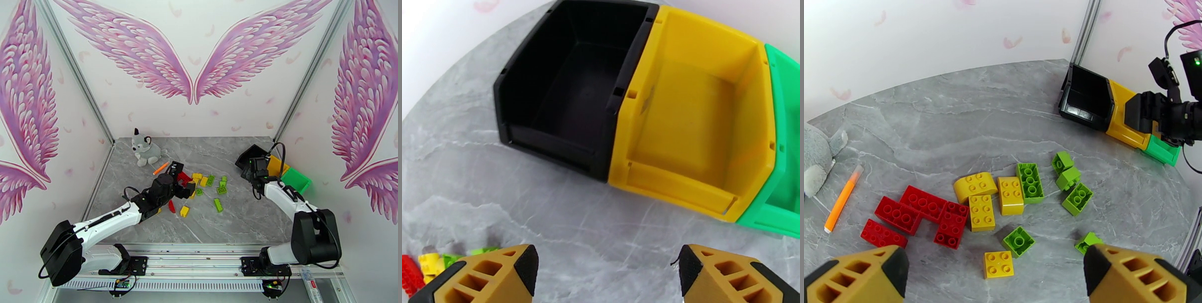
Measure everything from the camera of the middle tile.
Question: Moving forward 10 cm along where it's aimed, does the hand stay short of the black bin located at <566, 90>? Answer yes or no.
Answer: Yes

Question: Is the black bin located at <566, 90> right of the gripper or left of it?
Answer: Left

